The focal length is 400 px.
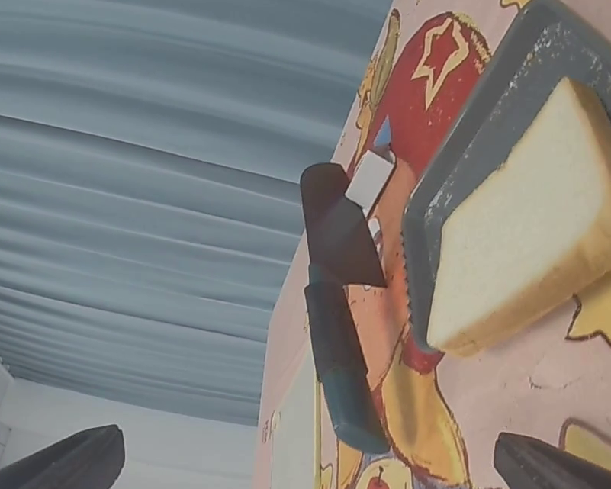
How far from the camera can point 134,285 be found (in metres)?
1.812

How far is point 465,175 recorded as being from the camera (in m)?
0.202

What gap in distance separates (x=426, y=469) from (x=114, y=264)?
176.8 centimetres

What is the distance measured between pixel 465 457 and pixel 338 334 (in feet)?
0.315

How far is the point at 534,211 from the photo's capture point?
111 millimetres

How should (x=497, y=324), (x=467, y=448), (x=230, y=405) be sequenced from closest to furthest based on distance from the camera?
(x=497, y=324), (x=467, y=448), (x=230, y=405)

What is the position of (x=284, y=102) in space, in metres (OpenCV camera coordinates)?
(-0.059, -0.399, 1.075)

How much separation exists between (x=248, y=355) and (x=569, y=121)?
2.365 m

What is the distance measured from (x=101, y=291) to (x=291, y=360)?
63.25 inches

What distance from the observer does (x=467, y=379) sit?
6.65 inches

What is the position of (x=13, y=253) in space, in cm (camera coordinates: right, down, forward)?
(-142.1, 4.6, 166.9)

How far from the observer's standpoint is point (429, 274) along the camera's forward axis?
21.9 centimetres

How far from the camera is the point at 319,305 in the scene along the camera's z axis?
0.786 feet

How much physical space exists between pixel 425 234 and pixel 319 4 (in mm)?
850

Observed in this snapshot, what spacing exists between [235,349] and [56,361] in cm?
159.3

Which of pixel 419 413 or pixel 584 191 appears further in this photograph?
pixel 419 413

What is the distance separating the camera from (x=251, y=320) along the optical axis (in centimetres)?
201.0

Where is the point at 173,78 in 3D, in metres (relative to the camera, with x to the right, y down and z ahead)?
(-0.367, -0.461, 1.022)

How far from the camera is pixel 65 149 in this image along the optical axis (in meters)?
1.187

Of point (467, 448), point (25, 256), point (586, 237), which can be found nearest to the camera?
point (586, 237)

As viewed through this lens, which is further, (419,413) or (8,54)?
(8,54)

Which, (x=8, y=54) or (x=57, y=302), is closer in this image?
(x=8, y=54)

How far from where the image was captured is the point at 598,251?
8.3cm
